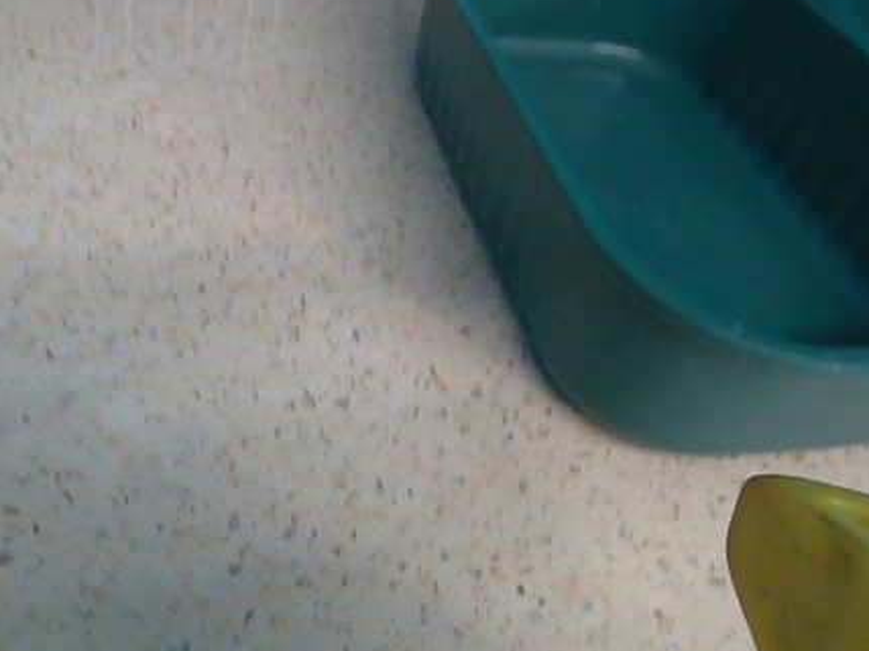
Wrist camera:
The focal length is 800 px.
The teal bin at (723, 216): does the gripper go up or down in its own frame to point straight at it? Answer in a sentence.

The gripper should go down.

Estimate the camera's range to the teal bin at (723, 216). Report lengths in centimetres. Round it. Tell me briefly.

Maybe 31 centimeters.

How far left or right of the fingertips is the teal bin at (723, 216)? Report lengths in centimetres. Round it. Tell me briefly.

Approximately 15 centimeters right.

